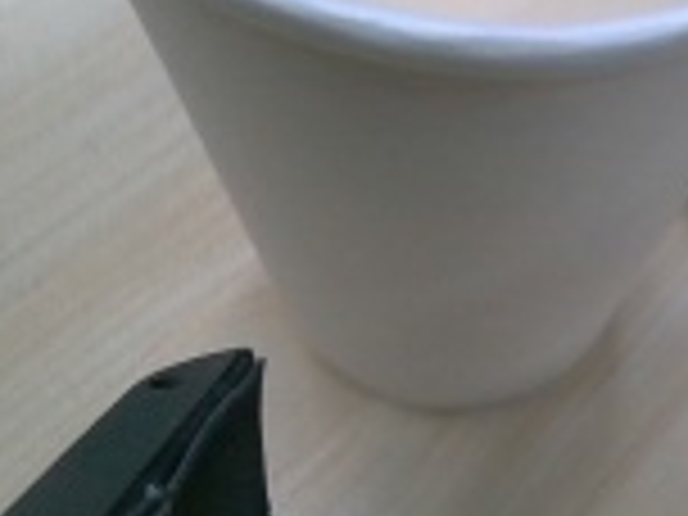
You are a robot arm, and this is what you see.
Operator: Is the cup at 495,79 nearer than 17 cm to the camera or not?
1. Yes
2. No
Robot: 1.
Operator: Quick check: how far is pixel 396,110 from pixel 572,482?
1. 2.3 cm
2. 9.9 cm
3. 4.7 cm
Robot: 2.
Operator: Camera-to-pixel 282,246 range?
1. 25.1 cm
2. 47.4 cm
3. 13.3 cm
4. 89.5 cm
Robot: 3.
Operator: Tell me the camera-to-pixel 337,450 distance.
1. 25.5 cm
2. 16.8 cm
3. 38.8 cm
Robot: 2.
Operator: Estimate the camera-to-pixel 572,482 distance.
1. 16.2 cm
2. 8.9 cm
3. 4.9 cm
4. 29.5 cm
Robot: 1.
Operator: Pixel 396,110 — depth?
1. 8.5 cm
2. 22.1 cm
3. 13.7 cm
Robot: 1.
